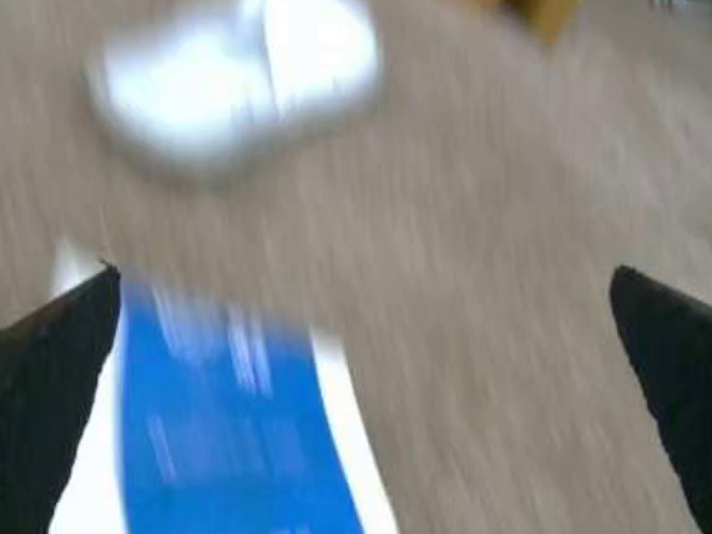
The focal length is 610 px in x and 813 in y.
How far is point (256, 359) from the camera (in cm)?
23.8
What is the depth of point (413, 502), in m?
0.263
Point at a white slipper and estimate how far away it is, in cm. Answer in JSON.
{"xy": [200, 91], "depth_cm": 33.5}
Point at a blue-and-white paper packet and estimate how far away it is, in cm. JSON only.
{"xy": [225, 513], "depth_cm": 19.5}
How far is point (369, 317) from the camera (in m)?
0.320
